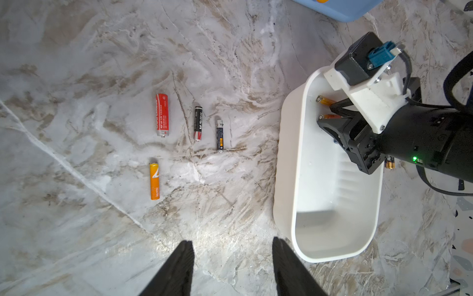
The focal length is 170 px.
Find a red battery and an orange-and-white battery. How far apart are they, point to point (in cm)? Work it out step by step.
Red battery: pixel (161, 98), depth: about 20.2 cm
Orange-and-white battery: pixel (153, 165), depth: about 20.6 cm
Offset across the image: about 7.8 cm
Depth offset = 20.6 - 20.2 = 0.4 cm
Total distance = sqrt(offset across the image^2 + depth offset^2) = sqrt(7.8^2 + 0.4^2) = 7.8 cm
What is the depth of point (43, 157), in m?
0.177
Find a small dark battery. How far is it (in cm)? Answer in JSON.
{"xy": [219, 121], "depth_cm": 23.3}
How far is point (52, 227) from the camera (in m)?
0.182
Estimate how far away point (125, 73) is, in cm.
19.8
